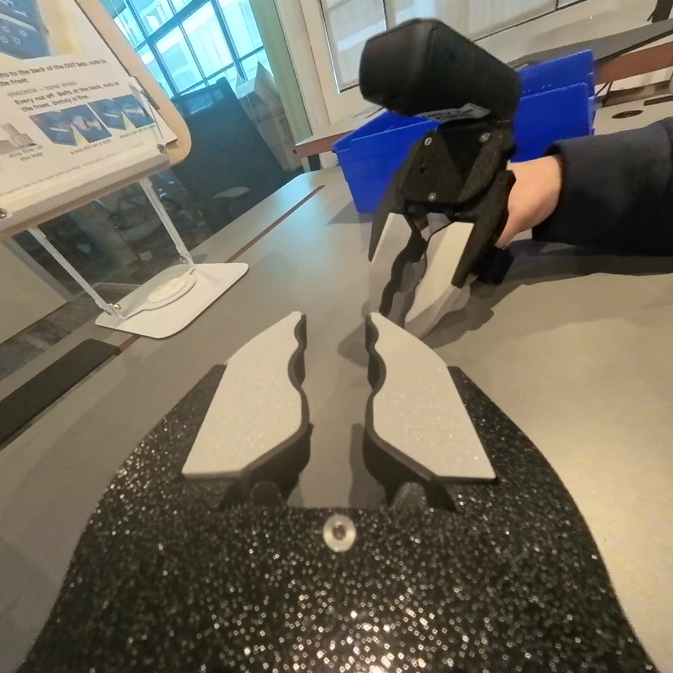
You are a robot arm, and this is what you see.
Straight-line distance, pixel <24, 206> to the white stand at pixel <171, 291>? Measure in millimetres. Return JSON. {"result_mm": 169}
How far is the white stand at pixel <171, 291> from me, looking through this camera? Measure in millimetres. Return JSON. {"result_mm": 421}
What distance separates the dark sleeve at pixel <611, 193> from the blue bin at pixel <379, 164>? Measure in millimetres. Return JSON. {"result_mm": 270}
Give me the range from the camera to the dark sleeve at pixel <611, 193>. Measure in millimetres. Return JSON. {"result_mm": 193}
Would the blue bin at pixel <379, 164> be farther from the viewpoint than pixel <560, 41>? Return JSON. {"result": false}
